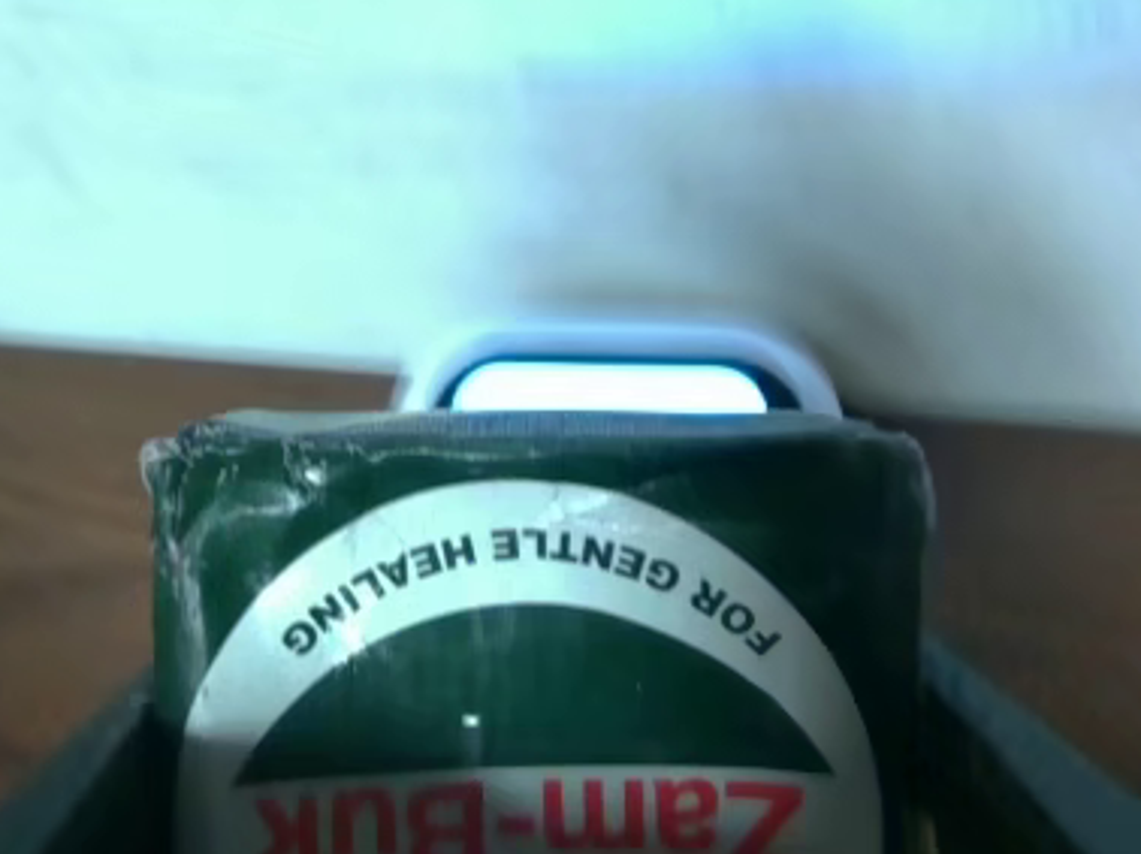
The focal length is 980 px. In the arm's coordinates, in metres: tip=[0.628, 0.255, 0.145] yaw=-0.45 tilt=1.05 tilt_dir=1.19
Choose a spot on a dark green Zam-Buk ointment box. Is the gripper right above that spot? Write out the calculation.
Dark green Zam-Buk ointment box: at (538, 629)
Going straight down, the gripper lands at: (505, 733)
Gap right in the picture ≈ 0.007 m
Gap up in the picture ≈ -0.002 m
Picture right, in the arm's axes = (cos(yaw), sin(yaw)) = (cos(-0.45), sin(-0.45)) = (0.900, -0.435)
Picture up, in the arm's axes = (-sin(yaw), cos(yaw)) = (0.435, 0.900)
Move = gap right × picture right + gap up × picture up = 0.007 × (0.900, -0.435) + (-0.002) × (0.435, 0.900) = (0.005, -0.005) m
Goal = tip + move = (0.628, 0.255) + (0.005, -0.005) = (0.633, 0.250) m
Distance to move = √(0.005² + (-0.005)²) = 0.007 m
Lined up (within 0.02 m)? 0.007 < 0.02, so yes
